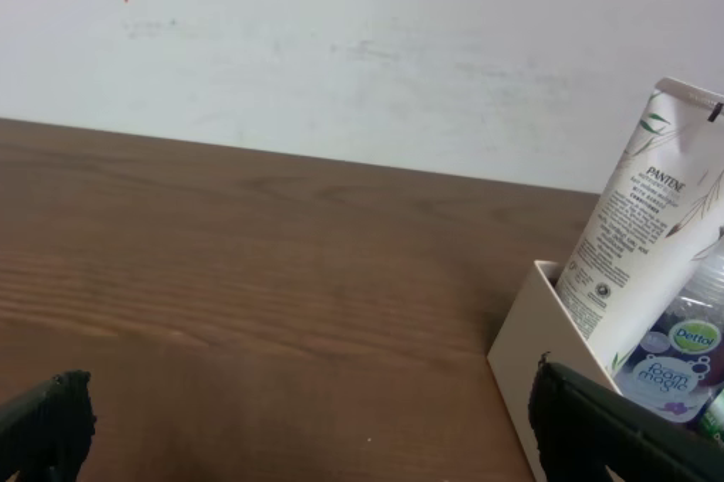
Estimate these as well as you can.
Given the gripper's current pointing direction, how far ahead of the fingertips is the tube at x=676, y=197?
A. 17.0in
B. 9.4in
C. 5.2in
C

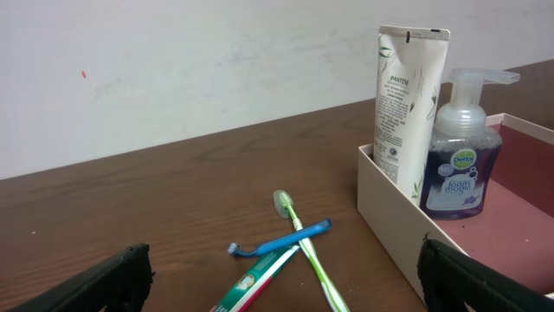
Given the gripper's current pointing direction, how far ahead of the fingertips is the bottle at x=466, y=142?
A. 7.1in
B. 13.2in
A

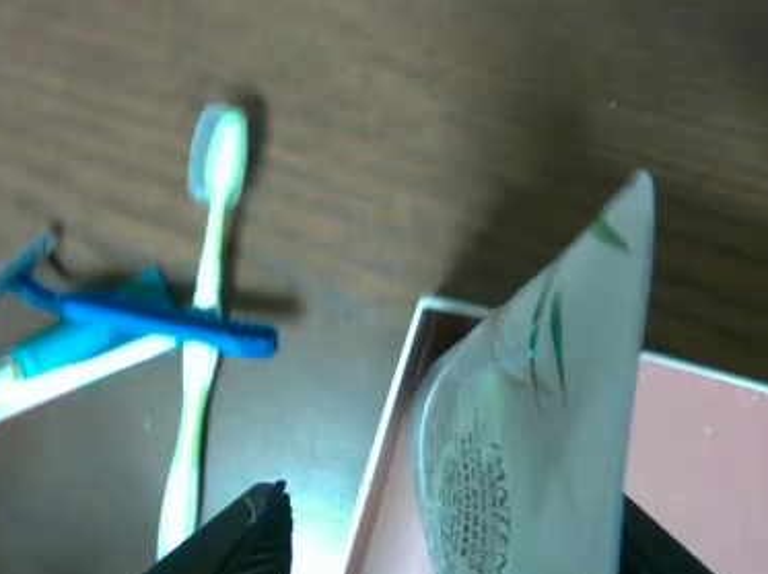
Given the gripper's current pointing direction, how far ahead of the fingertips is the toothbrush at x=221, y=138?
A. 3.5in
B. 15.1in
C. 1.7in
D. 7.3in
D

